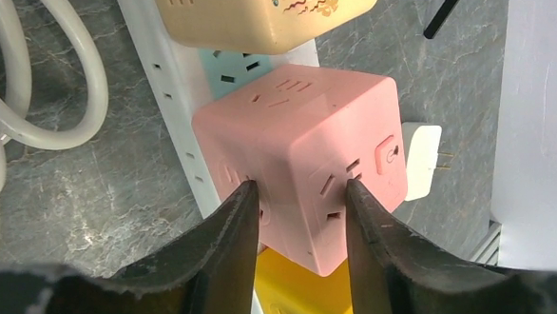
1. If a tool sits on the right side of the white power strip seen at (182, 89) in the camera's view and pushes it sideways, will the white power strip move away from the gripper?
Yes.
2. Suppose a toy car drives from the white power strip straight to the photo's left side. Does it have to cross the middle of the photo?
No.
